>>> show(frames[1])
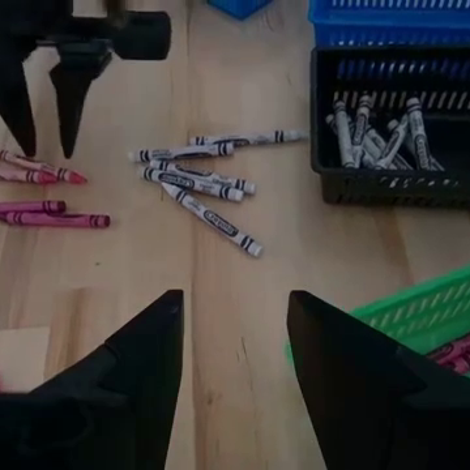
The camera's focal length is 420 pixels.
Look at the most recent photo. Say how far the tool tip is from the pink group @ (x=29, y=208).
25.0 centimeters
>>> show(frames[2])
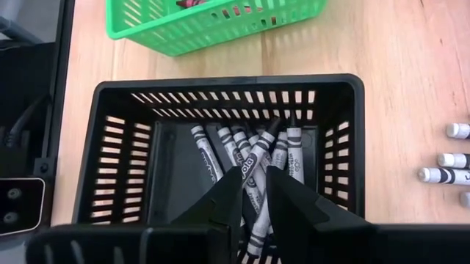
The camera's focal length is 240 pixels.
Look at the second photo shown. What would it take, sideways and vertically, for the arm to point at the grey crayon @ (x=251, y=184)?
0.0 centimeters to the left, then 2.7 centimeters down
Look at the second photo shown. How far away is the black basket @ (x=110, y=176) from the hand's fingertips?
10.4 centimeters
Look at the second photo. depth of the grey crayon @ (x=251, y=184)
15.0 centimeters
